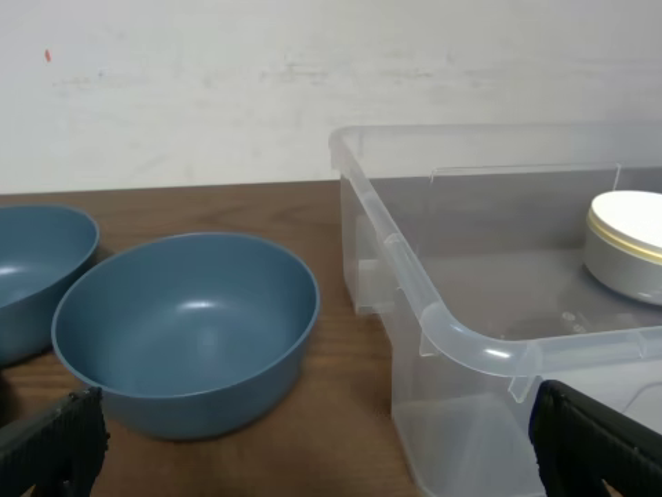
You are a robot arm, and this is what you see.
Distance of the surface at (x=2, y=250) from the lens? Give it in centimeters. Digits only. 39.4
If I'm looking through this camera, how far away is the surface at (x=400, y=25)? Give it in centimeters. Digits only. 54.5
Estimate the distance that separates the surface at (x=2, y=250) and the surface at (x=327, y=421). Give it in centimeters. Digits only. 33.6
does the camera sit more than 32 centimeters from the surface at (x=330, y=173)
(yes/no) yes
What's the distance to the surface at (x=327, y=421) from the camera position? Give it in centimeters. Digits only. 29.1
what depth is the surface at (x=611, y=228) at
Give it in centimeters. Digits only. 37.8
